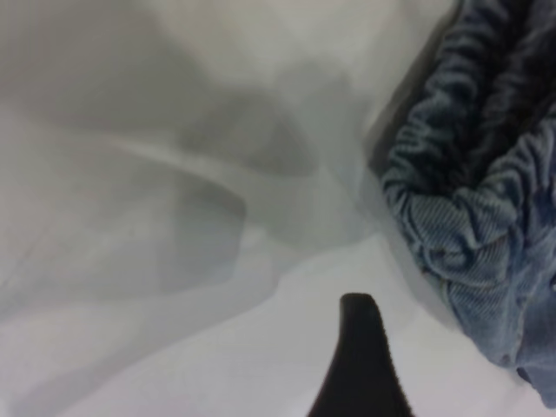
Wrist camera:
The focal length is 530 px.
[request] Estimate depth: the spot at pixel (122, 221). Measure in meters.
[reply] 0.109 m, roughly.
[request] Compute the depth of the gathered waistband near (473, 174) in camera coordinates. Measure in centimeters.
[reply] Around 15.5 cm.
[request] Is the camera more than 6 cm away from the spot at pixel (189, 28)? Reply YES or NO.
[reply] YES.
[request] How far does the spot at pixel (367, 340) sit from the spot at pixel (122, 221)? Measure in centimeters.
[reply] ~5.5 cm
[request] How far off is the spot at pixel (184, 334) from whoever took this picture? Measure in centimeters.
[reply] Looks like 13.5 cm.
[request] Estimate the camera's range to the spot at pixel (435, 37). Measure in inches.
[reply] Estimated at 5.8 in.
